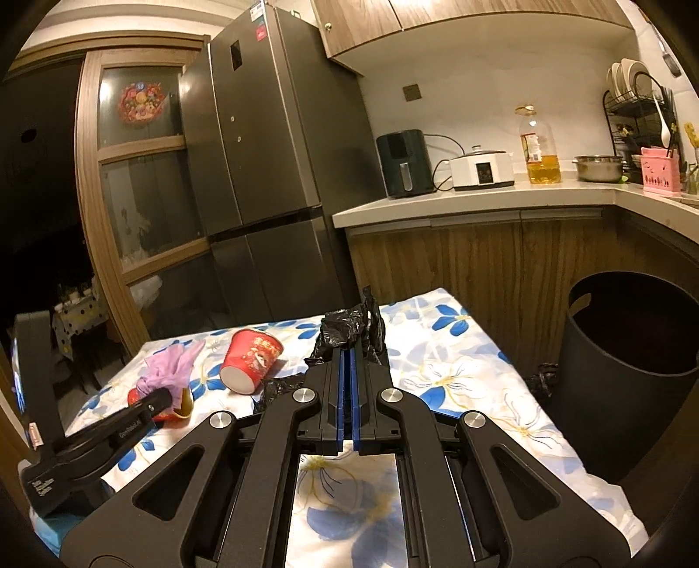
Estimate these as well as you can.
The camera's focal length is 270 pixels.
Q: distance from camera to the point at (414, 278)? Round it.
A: ~0.91m
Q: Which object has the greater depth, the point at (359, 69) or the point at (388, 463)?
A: the point at (359, 69)
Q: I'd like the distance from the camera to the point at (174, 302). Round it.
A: ~1.16m
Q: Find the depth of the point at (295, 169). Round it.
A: ~0.81m
